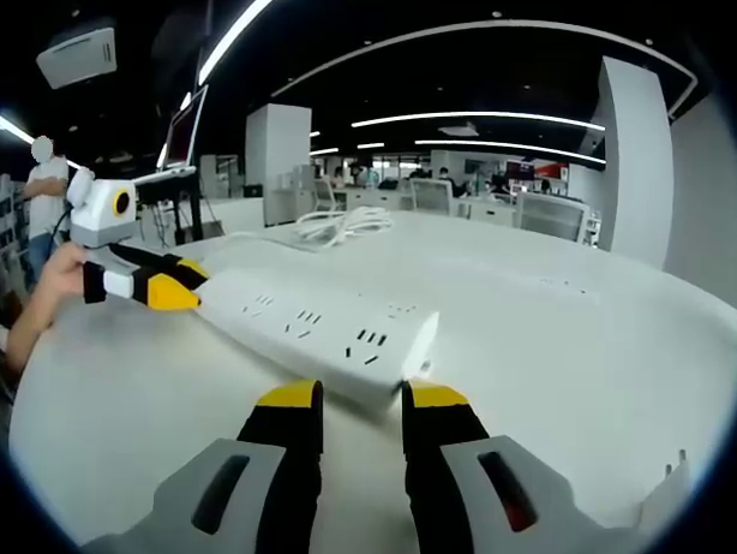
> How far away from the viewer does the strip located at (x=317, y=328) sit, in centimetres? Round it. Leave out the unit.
16
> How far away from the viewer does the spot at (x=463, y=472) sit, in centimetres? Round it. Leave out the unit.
5
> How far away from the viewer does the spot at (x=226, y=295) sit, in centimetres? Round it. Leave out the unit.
20
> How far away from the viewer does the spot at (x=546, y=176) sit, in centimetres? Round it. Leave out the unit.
402
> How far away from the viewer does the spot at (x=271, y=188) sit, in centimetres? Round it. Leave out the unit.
403
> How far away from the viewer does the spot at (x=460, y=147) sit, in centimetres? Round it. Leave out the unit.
454
